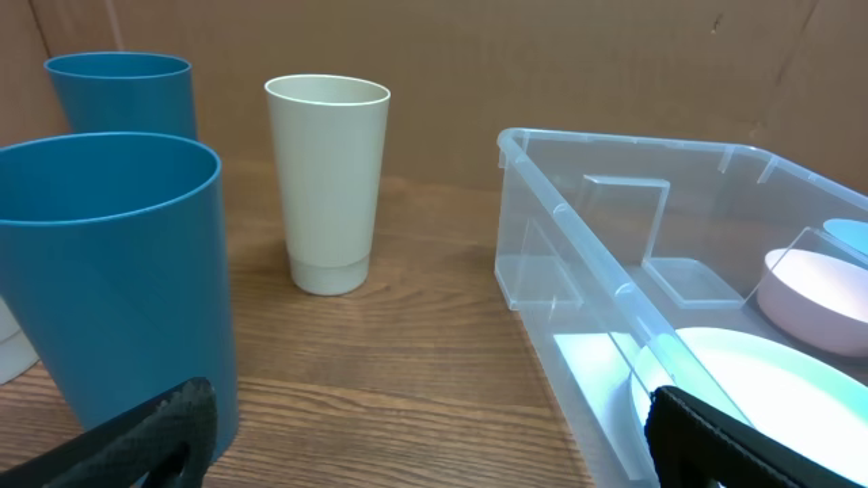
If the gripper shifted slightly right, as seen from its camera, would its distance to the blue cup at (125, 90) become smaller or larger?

larger

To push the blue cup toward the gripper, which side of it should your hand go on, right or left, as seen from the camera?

left

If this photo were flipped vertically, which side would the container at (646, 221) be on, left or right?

right

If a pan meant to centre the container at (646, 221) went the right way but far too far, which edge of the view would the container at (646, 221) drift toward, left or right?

left

